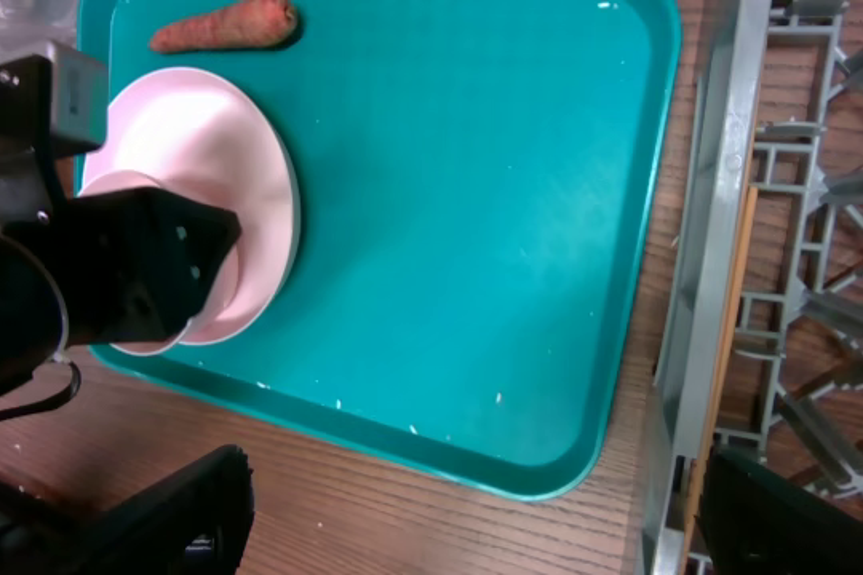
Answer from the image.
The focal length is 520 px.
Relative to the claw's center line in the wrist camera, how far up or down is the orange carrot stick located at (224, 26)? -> Up 8.5cm
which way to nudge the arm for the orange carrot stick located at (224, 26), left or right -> Left
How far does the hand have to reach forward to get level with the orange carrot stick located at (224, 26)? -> Roughly 28.6cm
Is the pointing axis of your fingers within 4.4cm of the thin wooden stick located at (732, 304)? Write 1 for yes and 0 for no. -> 0
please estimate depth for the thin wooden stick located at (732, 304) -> Roughly 18.6cm
